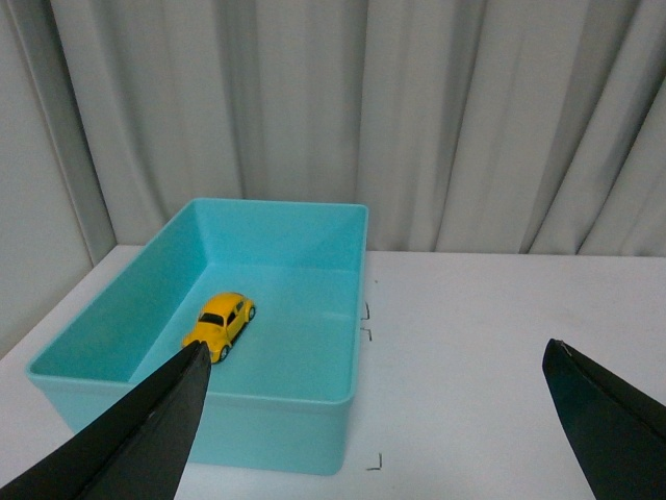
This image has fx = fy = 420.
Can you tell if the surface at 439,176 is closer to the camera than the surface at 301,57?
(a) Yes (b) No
b
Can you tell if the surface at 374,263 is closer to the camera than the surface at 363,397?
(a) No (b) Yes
a
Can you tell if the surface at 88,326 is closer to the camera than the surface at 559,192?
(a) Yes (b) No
a
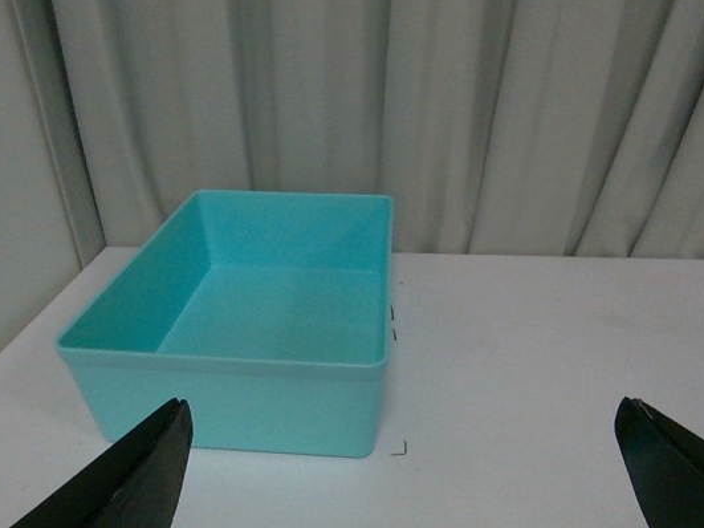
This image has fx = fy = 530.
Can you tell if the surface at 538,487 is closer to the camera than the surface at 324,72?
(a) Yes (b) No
a
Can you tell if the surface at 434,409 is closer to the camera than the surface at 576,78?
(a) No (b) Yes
b
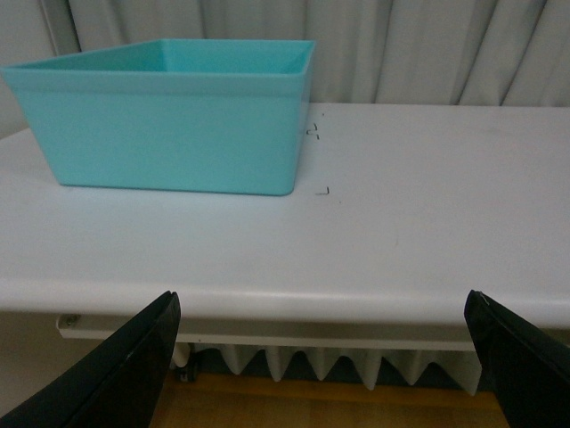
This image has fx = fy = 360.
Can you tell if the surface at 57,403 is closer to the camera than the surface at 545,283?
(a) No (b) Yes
b
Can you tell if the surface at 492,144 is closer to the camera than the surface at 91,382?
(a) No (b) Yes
a
